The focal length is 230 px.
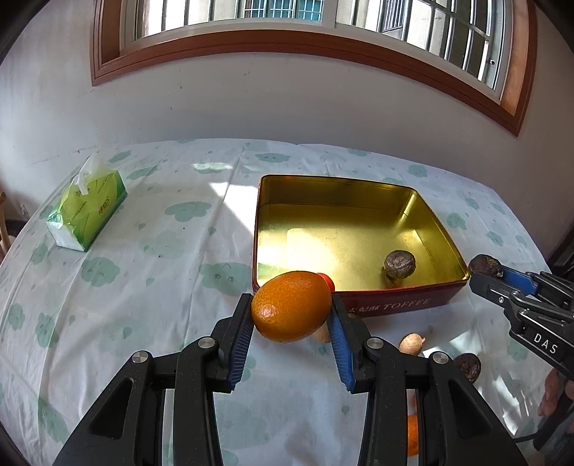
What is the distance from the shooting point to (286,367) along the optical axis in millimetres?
168

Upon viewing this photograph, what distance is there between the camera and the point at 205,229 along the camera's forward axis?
276 millimetres

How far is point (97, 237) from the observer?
0.246m

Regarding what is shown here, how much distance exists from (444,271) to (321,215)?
0.611 ft

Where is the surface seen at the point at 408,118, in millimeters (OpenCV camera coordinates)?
(353, -339, 535)

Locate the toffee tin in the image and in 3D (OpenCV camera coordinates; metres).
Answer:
[399,304], at (0.109, 0.069, 0.192)

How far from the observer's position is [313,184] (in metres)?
0.302

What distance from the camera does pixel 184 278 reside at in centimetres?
22.2

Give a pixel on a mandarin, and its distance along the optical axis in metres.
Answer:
[291,306], 0.096 metres

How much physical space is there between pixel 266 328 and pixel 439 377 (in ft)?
0.248

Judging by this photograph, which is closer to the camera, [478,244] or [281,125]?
[478,244]

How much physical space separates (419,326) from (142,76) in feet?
2.799

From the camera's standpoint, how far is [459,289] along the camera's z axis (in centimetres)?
19.3

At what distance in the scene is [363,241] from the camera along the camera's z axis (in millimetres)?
284

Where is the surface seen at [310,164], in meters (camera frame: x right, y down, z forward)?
(0.044, -0.133, 0.425)

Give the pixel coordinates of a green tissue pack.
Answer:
[86,209]

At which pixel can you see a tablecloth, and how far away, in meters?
(141, 268), 0.224 meters

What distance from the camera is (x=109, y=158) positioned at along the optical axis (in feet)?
1.401

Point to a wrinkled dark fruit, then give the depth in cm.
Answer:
(399, 264), 22.6 cm

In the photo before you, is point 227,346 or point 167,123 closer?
point 227,346

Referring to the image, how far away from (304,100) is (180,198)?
0.426m

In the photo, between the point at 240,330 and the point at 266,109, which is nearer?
the point at 240,330
